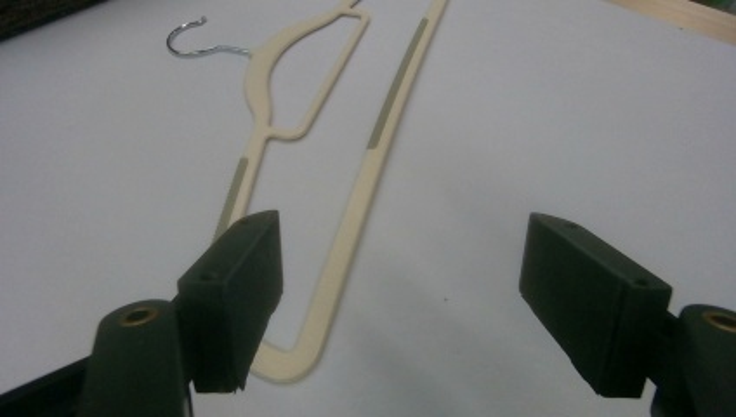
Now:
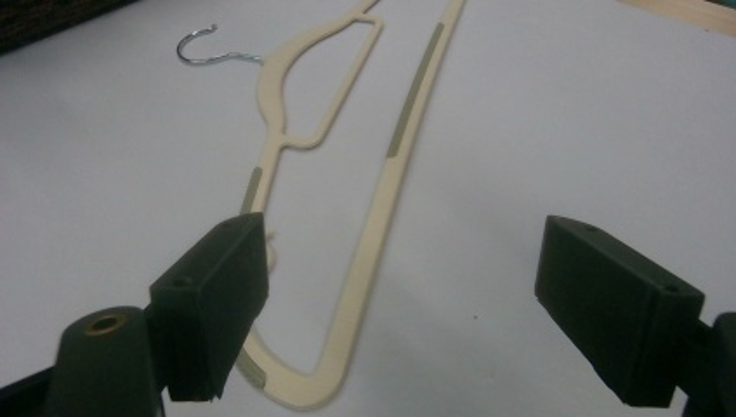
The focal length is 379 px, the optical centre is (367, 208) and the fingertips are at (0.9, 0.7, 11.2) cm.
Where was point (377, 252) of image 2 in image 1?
[355, 239]
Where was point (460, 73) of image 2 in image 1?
[442, 68]
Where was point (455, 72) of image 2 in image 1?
[437, 66]
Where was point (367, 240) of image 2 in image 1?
[345, 228]
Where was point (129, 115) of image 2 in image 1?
[119, 106]
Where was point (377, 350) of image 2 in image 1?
[353, 329]
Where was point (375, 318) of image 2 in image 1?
[352, 300]
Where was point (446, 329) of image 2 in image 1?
[420, 310]
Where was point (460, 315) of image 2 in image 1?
[434, 298]
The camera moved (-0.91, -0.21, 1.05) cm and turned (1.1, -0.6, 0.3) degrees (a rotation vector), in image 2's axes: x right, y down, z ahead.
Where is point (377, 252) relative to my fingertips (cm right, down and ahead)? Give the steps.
In image 1: (355, 239)
Lens distortion: small
Corrected for the turn = (355, 239) rotated by (-1.1, 0.6, -0.3) degrees = (359, 246)
Disparity in x = 359 − 377 = -18 px
Pixels from centre = 359 − 367 = -8 px
Depth = (focal length × move right − pixels from centre × move ahead) / disparity = (379 × (-0.91) − (-8) × 1.05) / (-18) = (-344.89 − (-8.4)) / (-18) = -336.49 / (-18) = 18.7 cm
Right of the camera = (x − centre x) × depth / focal length = (377 − 367) × 18.7 / 379 = 0.5 cm
Down from the camera = (y − centre y) × depth / focal length = (252 − 208) × 18.7 / 379 = 2.2 cm
From the fingertips = (right, down, depth) − fingertips = (0.5, 2.2, 18.7) − (0.9, 0.7, 11.2) = (-0.4, 1.5, 7.5) cm
Is that point where the fingertips would close? no
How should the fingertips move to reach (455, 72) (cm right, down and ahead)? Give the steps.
In image 1: (437, 66)
Lens distortion: small
Corrected for the turn = (437, 66) rotated by (-1.1, 0.6, -0.3) degrees = (440, 74)
Disparity in x = 440 − 455 = -15 px
Pixels from centre = 440 − 367 = 73 px
Depth = (focal length × move right − pixels from centre × move ahead) / disparity = (379 × (-0.91) − 73 × 1.05) / (-15) = (-344.89 − 76.65) / (-15) = -421.54 / (-15) = 28.1 cm
Right of the camera = (x − centre x) × depth / focal length = (455 − 367) × 28.1 / 379 = 6.5 cm
Down from the camera = (y − centre y) × depth / focal length = (72 − 208) × 28.1 / 379 = -10.1 cm
From the fingertips = (right, down, depth) − fingertips = (6.5, -10.1, 28.1) − (0.9, 0.7, 11.2) = (5.6, -10.8, 16.9) cm
Is that point where the fingertips would close? no
